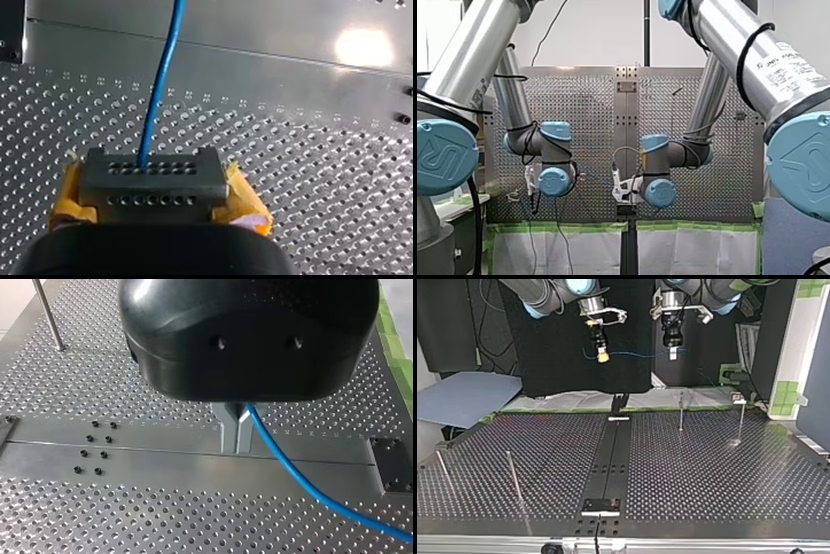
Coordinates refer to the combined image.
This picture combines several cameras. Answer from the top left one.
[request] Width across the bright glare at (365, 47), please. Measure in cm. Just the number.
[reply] 3.6
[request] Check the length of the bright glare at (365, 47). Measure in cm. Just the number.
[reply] 5.6
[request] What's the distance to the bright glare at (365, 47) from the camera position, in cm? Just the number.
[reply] 42.9
